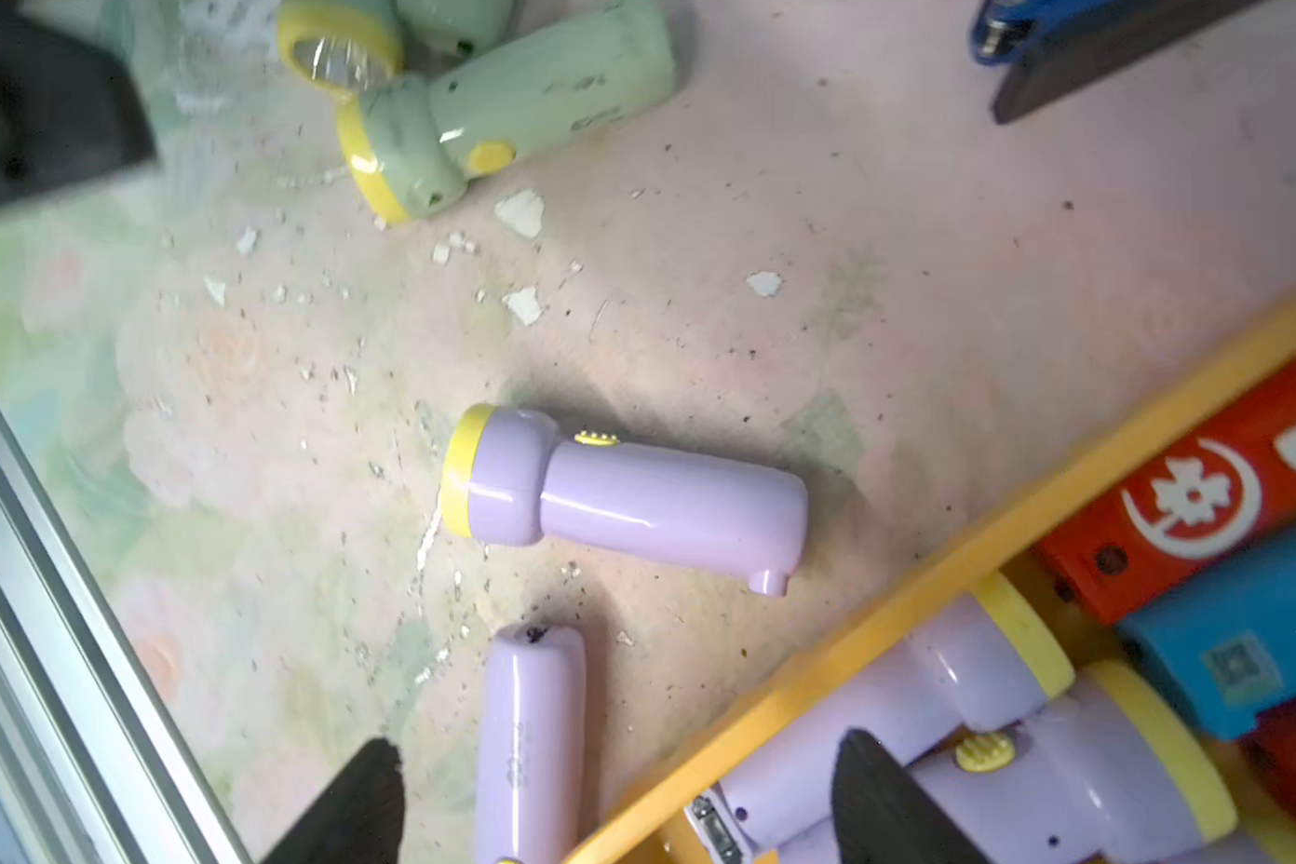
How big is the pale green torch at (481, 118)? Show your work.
Actual size ≈ 12.0 cm
Opposite edges: (353, 173), (669, 40)
Apparent size = √((669 - 353)² + (173 - 40)²) = 343 px
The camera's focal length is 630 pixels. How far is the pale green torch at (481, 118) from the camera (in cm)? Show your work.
Distance from the camera = focal length · actual size / apparent size = 630 · 12.0 / 343 = 22.0 cm
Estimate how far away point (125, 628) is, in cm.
27.9
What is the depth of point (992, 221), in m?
0.229
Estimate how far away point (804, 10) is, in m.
0.243
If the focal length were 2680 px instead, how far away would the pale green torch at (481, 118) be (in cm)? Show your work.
Distance from the camera = focal length · actual size / apparent size = 2680 · 12.0 / 343 = 93.8 cm
